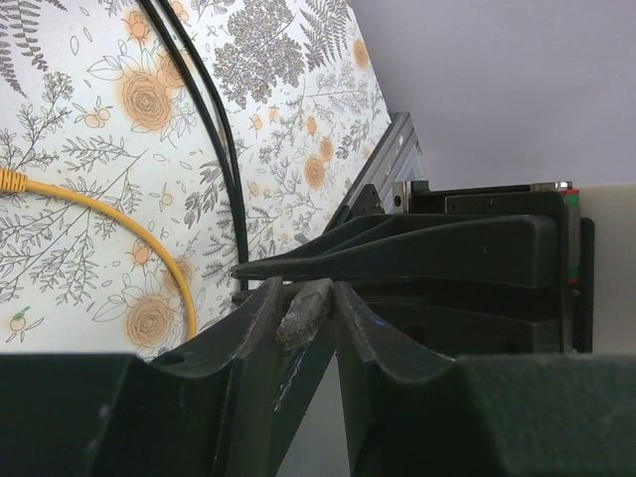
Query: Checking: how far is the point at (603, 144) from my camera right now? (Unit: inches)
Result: 22.3
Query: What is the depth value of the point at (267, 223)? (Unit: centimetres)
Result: 41.1
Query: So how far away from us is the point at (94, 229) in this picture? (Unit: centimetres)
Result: 27.1
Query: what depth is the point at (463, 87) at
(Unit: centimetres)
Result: 60.2
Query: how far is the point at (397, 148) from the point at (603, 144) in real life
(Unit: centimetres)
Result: 29.9
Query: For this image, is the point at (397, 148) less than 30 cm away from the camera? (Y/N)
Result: N.
